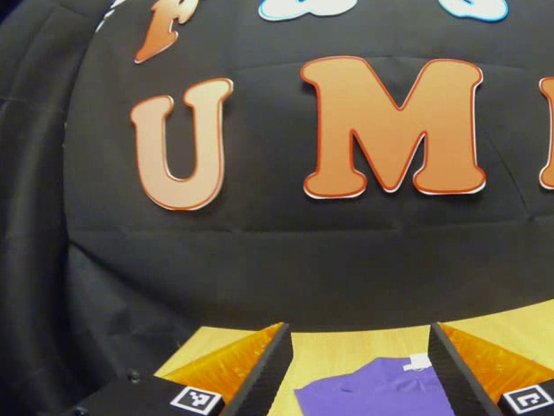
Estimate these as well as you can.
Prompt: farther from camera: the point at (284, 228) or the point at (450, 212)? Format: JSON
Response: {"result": "point at (284, 228)"}

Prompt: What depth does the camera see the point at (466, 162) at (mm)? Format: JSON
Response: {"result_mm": 455}

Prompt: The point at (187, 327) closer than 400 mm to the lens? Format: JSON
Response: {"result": false}

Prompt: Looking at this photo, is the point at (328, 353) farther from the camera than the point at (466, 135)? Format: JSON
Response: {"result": true}

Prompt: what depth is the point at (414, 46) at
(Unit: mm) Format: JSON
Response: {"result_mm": 448}

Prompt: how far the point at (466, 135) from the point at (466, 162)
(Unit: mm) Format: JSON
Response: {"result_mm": 61}

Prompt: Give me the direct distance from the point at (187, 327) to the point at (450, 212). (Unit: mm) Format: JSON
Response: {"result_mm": 840}

